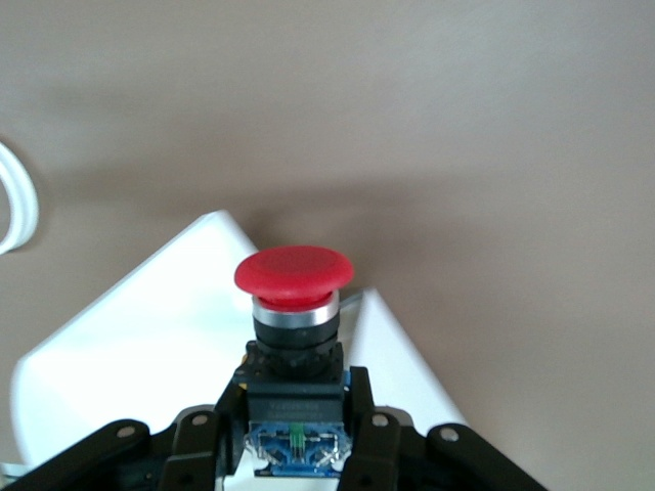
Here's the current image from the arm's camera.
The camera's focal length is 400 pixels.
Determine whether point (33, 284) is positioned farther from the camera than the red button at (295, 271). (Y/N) Y
